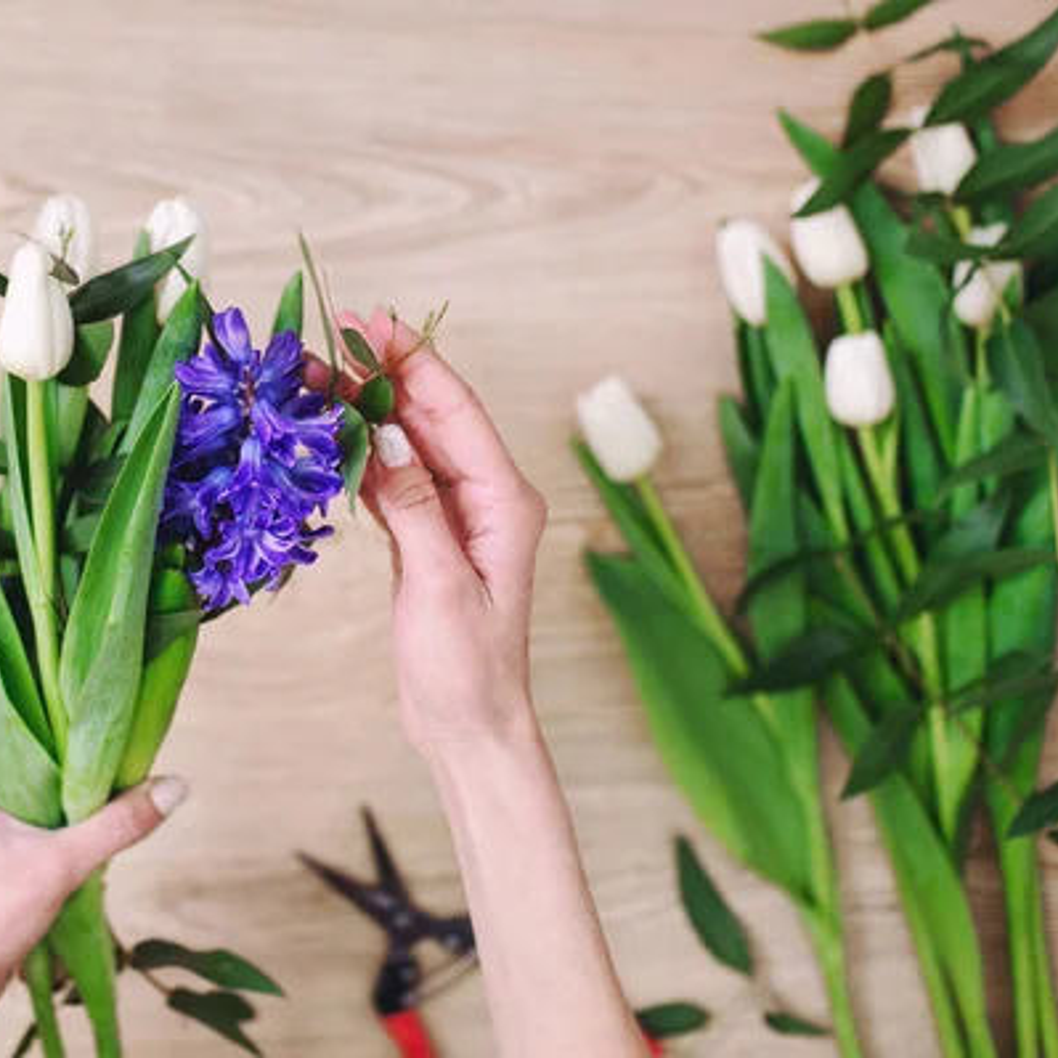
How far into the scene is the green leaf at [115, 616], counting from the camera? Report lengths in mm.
638 mm.

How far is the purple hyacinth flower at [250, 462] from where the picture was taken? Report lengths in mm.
613 mm.

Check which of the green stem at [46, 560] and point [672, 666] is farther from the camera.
Point [672, 666].

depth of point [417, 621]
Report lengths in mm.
697 mm.

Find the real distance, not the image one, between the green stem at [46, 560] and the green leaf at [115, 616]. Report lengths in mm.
41 mm.

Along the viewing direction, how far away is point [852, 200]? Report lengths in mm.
934 mm.

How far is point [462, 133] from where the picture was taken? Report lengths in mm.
958 mm.

